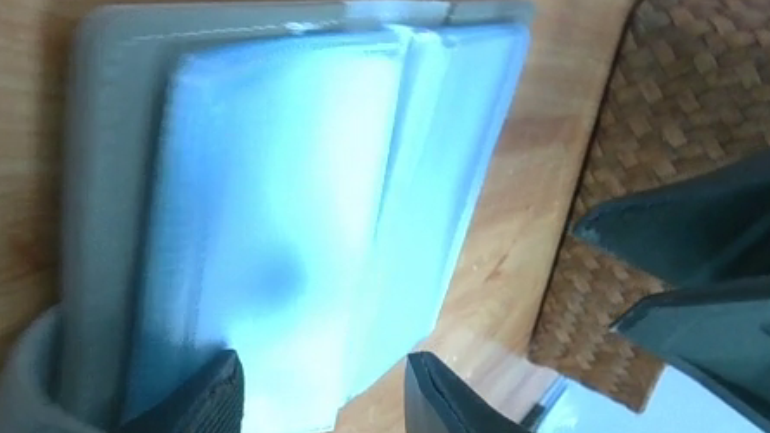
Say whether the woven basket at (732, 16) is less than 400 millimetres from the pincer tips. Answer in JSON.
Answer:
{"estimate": true}
